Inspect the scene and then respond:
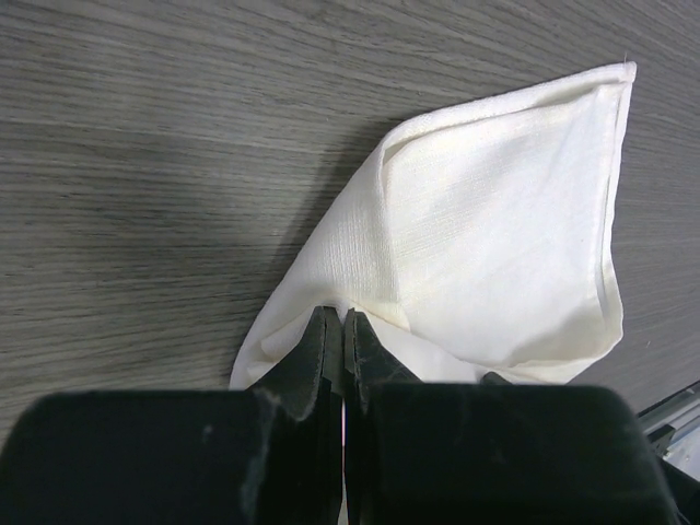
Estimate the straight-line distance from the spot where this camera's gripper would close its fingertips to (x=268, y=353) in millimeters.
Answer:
29

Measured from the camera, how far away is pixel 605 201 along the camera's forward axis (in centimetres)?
25.6

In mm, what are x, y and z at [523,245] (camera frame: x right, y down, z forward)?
(91, -10, 226)

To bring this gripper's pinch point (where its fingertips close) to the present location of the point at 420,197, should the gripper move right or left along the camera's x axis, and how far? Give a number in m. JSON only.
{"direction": "right", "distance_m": 0.032}

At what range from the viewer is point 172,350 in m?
0.140

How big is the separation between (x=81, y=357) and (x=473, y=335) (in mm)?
176

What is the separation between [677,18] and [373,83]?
0.680ft

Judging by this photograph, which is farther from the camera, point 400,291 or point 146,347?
point 400,291

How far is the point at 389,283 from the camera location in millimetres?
169

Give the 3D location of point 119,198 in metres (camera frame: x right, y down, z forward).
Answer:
(-0.063, -0.018, 0.116)

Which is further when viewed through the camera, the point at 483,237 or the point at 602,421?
the point at 483,237

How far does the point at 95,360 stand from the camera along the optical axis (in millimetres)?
128

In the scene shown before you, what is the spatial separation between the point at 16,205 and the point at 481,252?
179 millimetres

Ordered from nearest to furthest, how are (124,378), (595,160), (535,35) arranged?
(124,378), (535,35), (595,160)

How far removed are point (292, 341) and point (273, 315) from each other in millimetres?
11

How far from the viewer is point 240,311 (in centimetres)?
14.9

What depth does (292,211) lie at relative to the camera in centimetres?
14.7

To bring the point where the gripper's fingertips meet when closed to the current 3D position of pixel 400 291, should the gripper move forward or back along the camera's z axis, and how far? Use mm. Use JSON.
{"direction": "forward", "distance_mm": 36}

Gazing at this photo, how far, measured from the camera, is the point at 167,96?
0.374 feet

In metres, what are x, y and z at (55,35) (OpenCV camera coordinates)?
(-0.068, -0.053, 0.097)

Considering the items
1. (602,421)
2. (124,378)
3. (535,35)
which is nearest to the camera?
(602,421)

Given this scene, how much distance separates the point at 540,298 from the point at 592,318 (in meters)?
0.066

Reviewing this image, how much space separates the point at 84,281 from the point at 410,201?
11.6 cm

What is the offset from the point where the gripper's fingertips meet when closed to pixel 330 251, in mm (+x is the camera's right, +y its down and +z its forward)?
(-4, -23, 4)

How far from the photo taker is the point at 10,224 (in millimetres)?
105

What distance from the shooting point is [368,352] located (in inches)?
3.95

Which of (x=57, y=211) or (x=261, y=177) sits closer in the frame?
(x=57, y=211)
